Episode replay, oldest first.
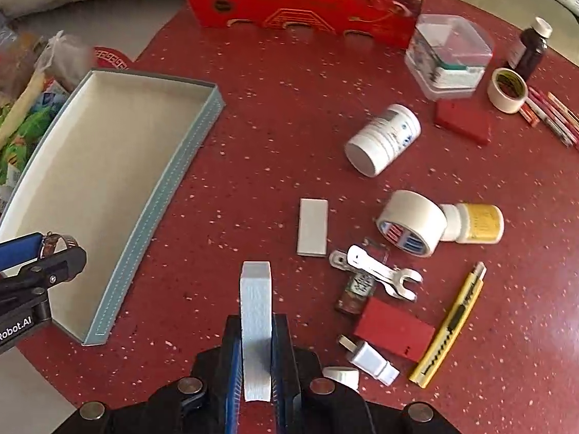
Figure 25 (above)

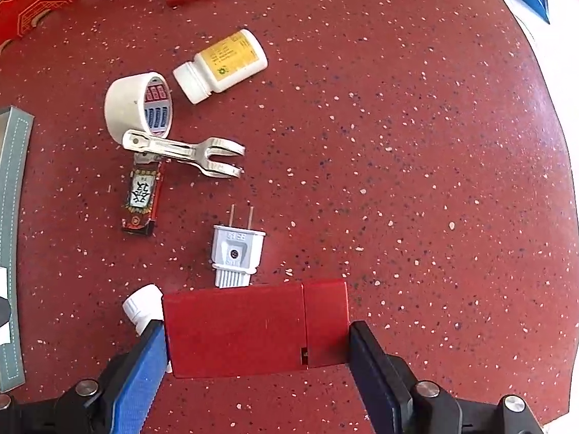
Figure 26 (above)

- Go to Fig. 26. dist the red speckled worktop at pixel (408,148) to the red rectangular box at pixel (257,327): 17.5cm
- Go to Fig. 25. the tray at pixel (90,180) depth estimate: 33.0cm
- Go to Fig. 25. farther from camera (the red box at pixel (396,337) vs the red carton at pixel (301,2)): The red carton
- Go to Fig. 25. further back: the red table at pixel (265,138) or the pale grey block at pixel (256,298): The red table
